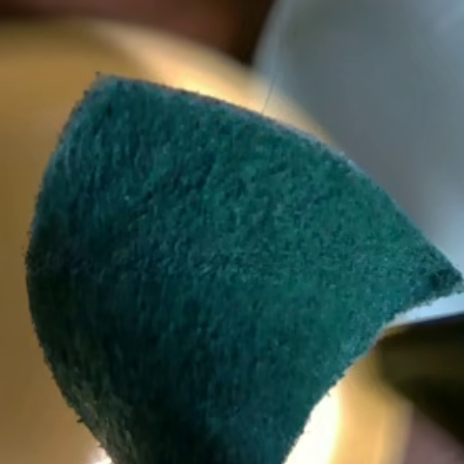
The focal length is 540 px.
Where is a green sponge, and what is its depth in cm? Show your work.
Position in the image: (227, 258)
Opposite edges: (84, 421), (313, 140)
Size in the image = sqrt((313 - 84)^2 + (421 - 140)^2) = 362 px
Physical size: about 4.9 cm
Depth = focal length * physical size / size in the image = 540 * 4.9 / 362 = 7.3 cm
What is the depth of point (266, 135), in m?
0.073
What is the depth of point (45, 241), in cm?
7.1
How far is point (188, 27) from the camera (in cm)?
18.0
